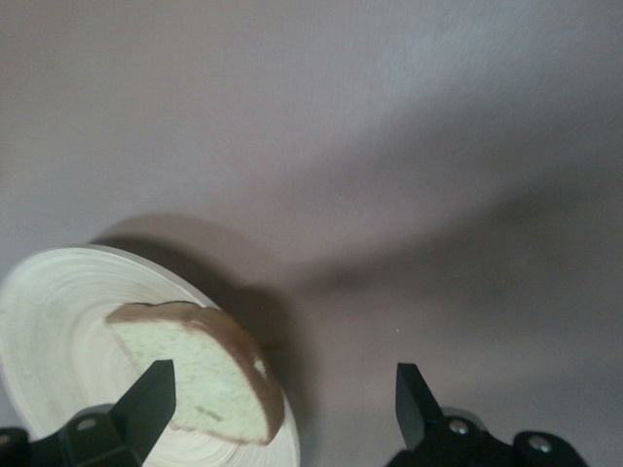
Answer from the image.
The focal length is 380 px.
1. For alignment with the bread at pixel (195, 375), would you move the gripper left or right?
left
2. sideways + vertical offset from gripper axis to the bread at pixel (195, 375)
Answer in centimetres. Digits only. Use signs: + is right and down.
-7.0, 4.7
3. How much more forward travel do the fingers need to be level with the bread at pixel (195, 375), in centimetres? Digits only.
9.0
